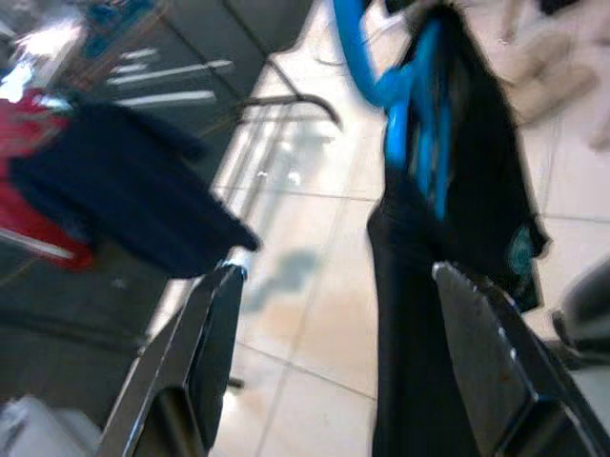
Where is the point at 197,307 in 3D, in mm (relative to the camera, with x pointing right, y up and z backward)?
(-24, -18, -83)

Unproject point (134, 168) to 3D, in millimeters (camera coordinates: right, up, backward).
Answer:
(-398, 130, -882)

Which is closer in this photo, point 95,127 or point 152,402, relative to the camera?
point 152,402

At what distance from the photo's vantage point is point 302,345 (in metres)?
1.082

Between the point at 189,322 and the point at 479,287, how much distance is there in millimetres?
66

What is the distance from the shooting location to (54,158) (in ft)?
2.729

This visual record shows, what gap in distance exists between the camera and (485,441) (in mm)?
80

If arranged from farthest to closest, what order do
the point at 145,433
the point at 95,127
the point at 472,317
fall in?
the point at 95,127
the point at 472,317
the point at 145,433

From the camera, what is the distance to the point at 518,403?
0.222ft

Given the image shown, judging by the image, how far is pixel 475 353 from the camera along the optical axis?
86 millimetres

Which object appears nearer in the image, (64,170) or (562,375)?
(562,375)

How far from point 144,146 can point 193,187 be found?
154mm

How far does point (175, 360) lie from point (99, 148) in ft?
2.960

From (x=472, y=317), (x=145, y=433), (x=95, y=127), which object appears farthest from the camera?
(x=95, y=127)

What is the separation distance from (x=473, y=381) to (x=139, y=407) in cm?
6.9

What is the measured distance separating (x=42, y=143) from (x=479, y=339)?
3.201 ft

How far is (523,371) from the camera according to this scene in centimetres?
6.9

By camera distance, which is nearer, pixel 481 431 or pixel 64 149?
pixel 481 431

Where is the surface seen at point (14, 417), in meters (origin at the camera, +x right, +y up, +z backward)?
(-0.770, -0.507, -1.005)

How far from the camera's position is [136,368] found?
7.1 centimetres

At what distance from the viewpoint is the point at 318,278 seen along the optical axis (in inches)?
45.33

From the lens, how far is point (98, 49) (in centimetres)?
96.1

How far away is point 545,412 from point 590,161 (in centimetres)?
113.3
